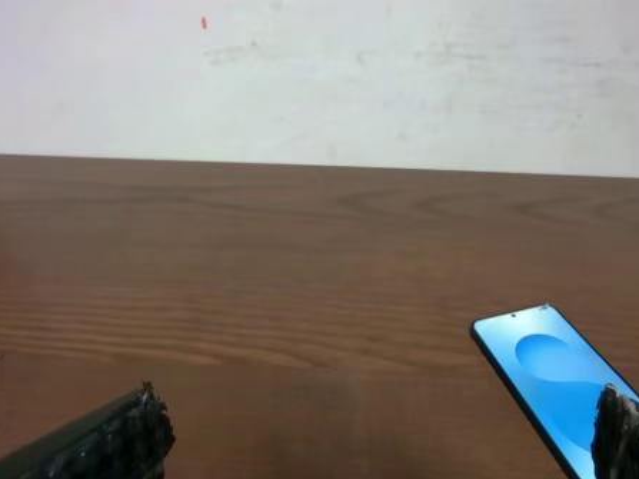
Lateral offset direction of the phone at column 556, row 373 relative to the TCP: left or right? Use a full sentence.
Relative to the end effector, the phone at column 556, row 373 falls on the right.

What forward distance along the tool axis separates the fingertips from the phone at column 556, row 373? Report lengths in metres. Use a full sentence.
Looking down the gripper's axis, the fingertips are behind the phone at column 556, row 373 by 0.177 m.

